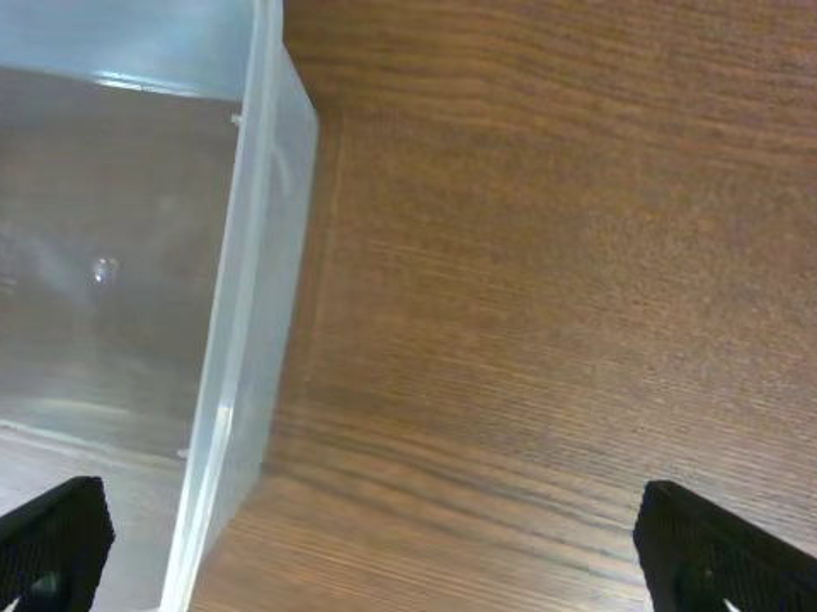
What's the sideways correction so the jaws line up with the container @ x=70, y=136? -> Left 13.3 cm.
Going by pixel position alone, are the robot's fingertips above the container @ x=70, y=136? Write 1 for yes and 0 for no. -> 0.
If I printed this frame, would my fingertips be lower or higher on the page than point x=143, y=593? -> Higher.
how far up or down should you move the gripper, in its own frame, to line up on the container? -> Up 3.7 cm.
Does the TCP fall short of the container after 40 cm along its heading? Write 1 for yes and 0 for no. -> 0
